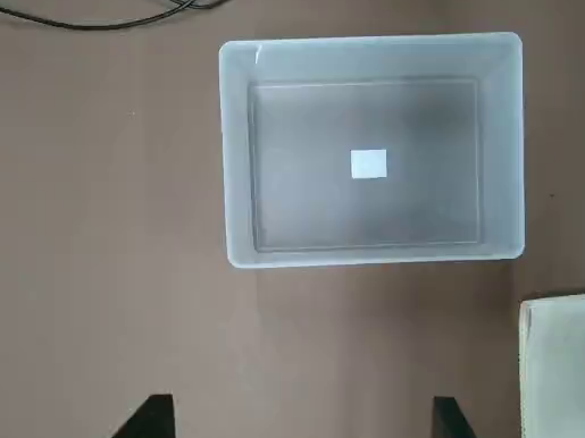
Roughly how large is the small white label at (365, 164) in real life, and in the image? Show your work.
True size ≈ 4.4 cm
Edges: (351, 164), (385, 164)
Size in the image = 385 - 351 = 34 px
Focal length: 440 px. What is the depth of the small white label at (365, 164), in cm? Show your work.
Distance from the camera = focal length · true size / size in the image = 440 · 4.4 / 34 = 56.9 cm
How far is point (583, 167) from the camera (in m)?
0.567
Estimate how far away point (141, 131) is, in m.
0.564
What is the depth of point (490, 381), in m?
0.584
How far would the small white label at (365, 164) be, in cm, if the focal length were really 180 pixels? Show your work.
Distance from the camera = focal length · true size / size in the image = 180 · 4.4 / 34 = 23.3 cm
